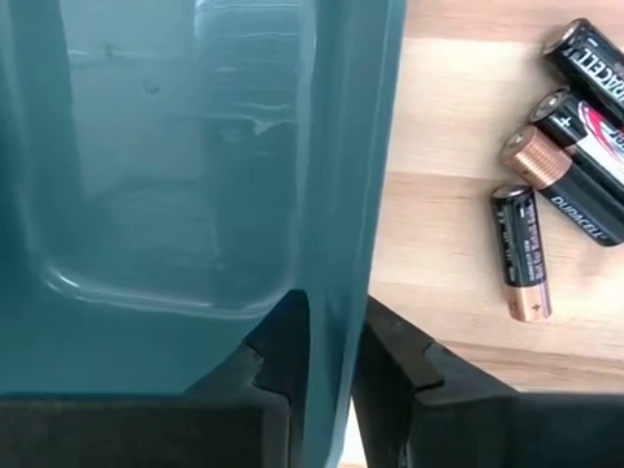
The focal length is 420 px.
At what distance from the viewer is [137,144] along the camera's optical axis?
0.150 meters

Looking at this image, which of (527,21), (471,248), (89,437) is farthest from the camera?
(471,248)

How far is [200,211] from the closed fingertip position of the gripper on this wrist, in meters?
0.072

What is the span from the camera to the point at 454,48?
0.138m

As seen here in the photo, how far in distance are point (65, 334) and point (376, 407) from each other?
0.129 meters

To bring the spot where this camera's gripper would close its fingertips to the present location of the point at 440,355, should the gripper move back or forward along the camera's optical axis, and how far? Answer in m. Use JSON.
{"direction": "back", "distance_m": 0.039}

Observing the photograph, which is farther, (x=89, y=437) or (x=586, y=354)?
(x=586, y=354)

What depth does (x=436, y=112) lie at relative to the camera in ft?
0.476

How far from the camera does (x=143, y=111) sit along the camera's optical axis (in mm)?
146

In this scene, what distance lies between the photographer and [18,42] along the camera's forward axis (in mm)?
140

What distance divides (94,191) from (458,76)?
138 mm

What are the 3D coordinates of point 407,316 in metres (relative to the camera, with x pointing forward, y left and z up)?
(0.173, -0.038, -0.033)

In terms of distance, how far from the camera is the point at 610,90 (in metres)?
0.129

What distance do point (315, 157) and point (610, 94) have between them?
3.48 inches

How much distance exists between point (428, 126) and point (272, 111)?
0.053 metres

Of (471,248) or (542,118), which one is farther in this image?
(471,248)

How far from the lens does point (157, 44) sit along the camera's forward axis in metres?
0.138

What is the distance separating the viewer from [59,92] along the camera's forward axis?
5.72 inches

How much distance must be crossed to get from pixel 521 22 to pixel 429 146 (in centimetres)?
4.5

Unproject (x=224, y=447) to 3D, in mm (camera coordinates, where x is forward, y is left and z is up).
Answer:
(34, 7, -18)

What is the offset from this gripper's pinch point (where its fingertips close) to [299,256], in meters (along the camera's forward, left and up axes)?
(0.049, 0.007, 0.011)

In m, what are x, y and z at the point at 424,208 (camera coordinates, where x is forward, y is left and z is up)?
(0.157, -0.040, 0.009)

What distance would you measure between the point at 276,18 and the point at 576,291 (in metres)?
0.147

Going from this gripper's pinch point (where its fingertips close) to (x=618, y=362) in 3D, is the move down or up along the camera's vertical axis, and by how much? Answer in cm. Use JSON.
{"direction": "down", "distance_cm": 3.2}

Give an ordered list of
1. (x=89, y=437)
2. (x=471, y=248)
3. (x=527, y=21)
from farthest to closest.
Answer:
(x=471, y=248) → (x=527, y=21) → (x=89, y=437)

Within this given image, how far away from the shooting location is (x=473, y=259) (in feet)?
0.535

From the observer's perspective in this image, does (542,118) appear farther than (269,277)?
No
